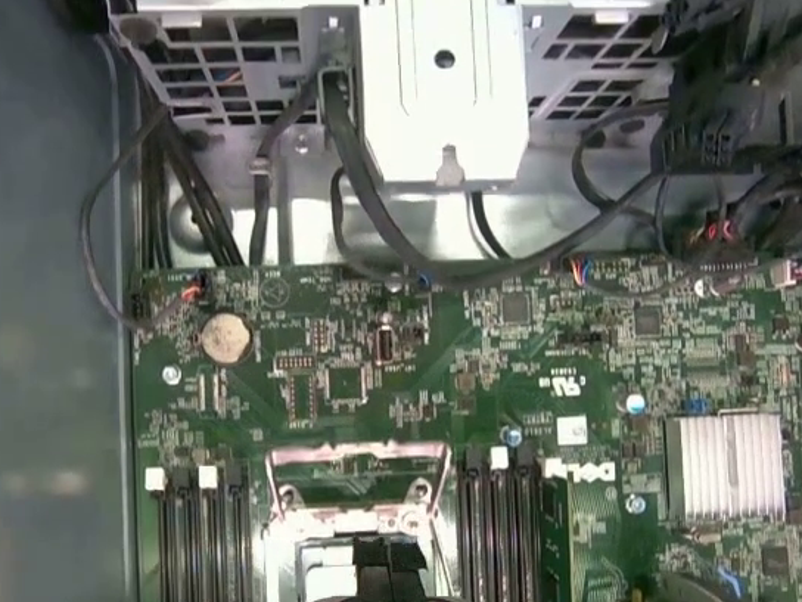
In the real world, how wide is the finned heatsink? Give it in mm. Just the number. 48
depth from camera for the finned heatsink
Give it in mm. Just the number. 245
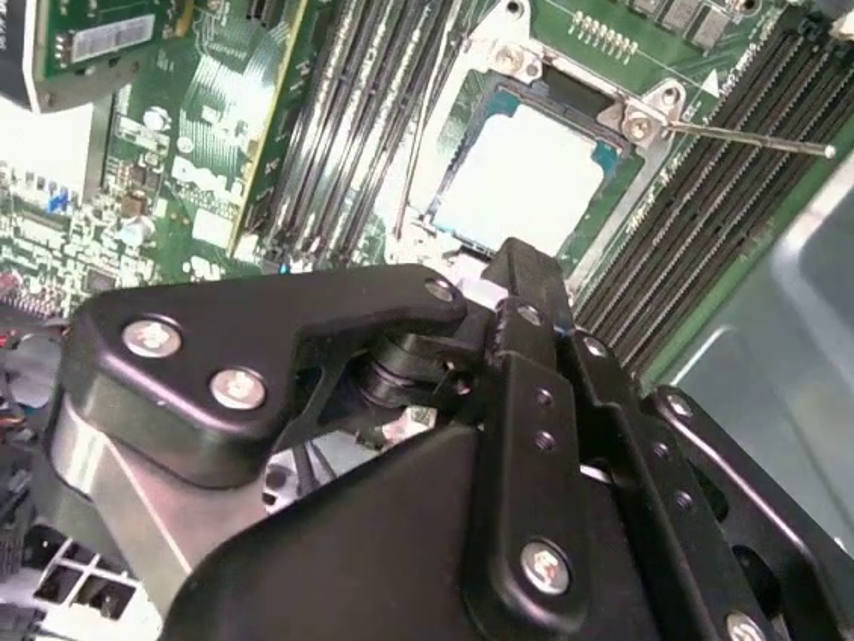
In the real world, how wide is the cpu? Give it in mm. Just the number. 45
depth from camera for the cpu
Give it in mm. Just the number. 201
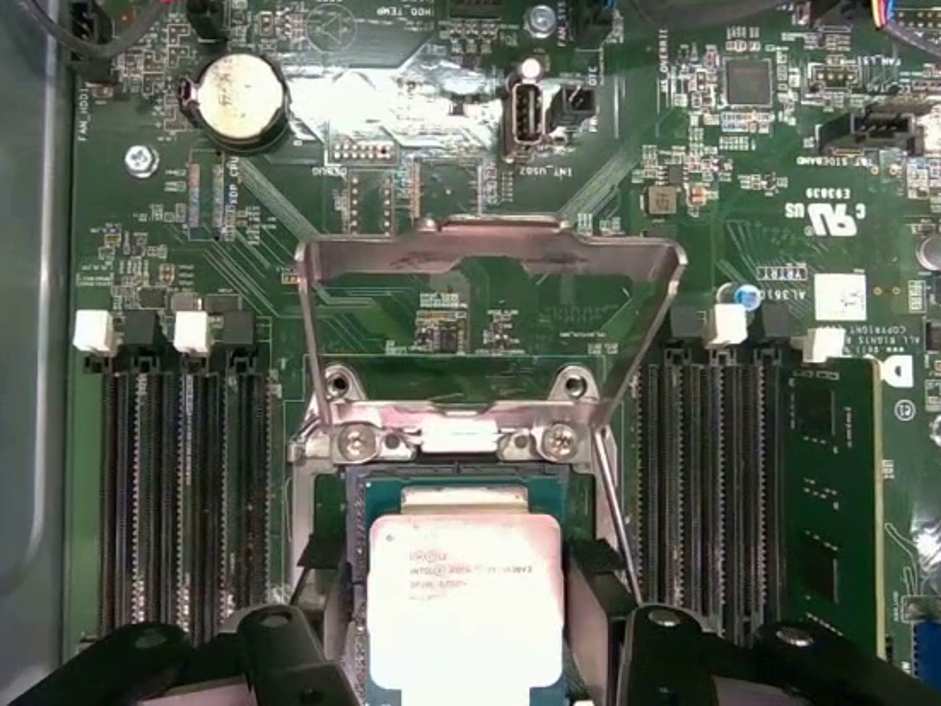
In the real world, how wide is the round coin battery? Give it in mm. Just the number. 24
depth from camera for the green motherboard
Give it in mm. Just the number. 166
